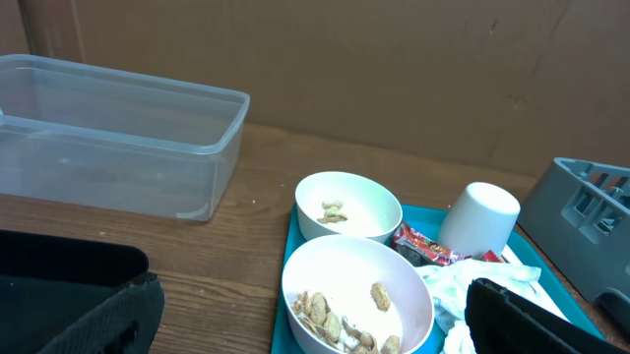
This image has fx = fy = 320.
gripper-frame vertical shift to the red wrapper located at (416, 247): Down by 5.7 inches.
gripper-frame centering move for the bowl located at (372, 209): Right by 2.8 inches and down by 5.4 inches.
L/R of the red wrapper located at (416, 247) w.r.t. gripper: Right.
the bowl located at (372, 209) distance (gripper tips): 12.1 inches.
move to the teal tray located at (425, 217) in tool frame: Right by 5.8 inches, down by 6.4 inches and forward by 11.4 inches.
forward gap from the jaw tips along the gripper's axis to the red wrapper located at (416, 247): 8.0 inches.
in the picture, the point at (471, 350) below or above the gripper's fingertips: Below.
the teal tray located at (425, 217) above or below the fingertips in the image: Above.
